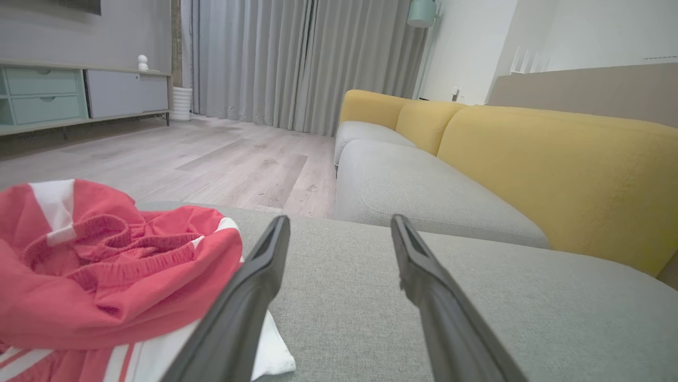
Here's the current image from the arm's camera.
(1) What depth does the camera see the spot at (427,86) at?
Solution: 295.2 centimetres, roughly.
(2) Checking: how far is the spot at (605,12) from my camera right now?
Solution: It's roughly 118.2 centimetres from the lens.
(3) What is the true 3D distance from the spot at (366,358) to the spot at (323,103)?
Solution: The distance is about 362.8 centimetres.
